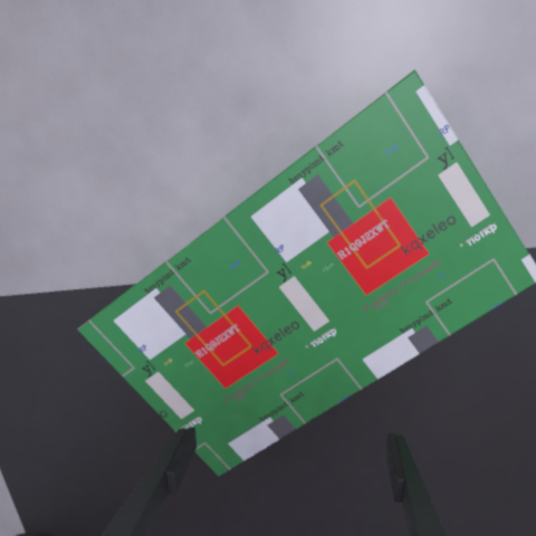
> Side offset from my fingertips to the box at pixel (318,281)?
0.007m to the right
> Side offset from my fingertips to the spot at pixel (8,284)?
1: 0.170m to the right
2: 0.170m to the left
2
> Side offset from my fingertips to the spot at pixel (46,247)?
1: 0.144m to the left
2: 0.144m to the right
1
> Side offset from my fingertips to the spot at pixel (124,115)?
1: 0.090m to the left
2: 0.090m to the right
1
> How much distance separates the camera from the box?
1: 0.084m
2: 0.185m
3: 0.038m
2
